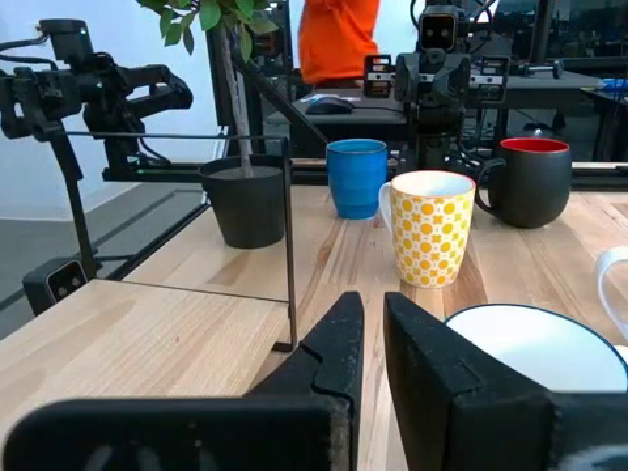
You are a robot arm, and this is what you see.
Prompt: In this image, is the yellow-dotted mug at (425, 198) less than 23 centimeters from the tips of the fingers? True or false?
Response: False.

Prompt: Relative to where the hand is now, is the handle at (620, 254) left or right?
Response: right

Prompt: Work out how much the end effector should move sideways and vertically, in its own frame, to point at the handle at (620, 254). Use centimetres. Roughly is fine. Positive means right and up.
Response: (20, -7)

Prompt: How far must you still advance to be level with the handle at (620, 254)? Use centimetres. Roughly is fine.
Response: 19

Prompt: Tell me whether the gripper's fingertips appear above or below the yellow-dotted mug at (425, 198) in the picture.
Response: Below.

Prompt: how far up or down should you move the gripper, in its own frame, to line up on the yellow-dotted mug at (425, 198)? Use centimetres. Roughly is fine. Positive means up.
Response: -5

